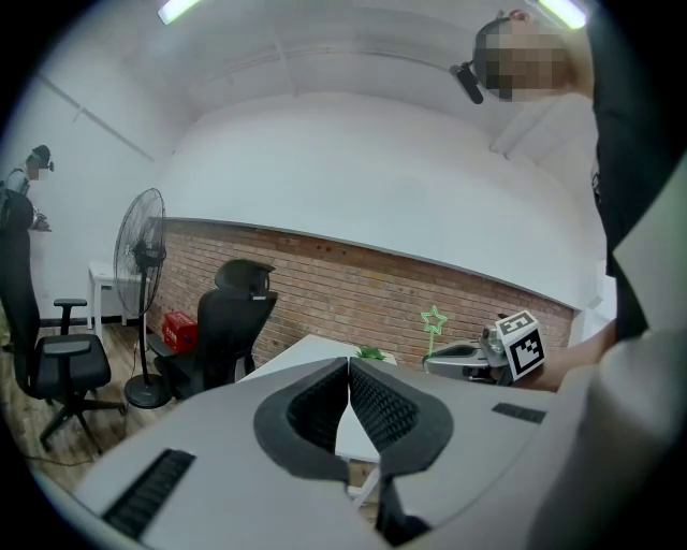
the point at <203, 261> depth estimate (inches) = 47.4
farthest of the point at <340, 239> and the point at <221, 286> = point at <340, 239>
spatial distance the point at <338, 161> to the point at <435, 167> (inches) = 30.2
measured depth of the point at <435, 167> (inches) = 41.5
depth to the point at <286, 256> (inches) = 46.0
